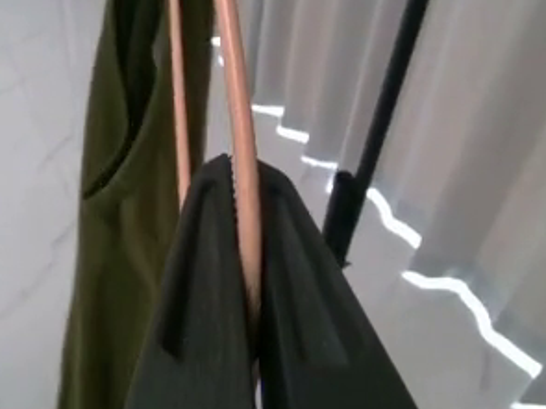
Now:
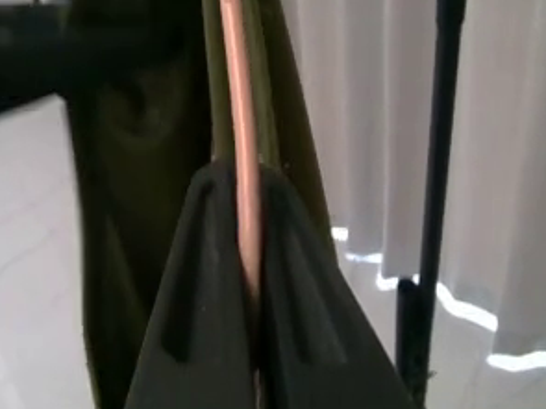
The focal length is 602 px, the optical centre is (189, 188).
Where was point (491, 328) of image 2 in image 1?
[413, 245]
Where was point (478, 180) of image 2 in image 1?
[441, 108]
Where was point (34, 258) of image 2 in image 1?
out of view
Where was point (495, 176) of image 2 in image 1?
[457, 107]
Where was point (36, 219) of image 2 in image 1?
[6, 64]
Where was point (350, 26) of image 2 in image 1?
out of view
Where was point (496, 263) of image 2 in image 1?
[437, 190]
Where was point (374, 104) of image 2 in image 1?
[363, 14]
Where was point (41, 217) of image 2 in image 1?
[12, 63]
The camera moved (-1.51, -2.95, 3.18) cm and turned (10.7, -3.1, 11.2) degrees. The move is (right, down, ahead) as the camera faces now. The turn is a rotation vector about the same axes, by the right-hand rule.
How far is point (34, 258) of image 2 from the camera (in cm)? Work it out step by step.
Match in image 1: out of view, so can't triangulate
Estimated depth ≈ 208.5 cm
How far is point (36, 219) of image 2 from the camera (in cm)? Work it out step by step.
Match in image 1: (6, 64)
Lens distortion: small
Without the rotation = (6, 64) rotated by (-10.7, 3.1, -11.2) degrees = (34, 212)
Shift in y = 212 - 219 = -7 px, too small to triangulate
Estimated depth ≈ 229.5 cm
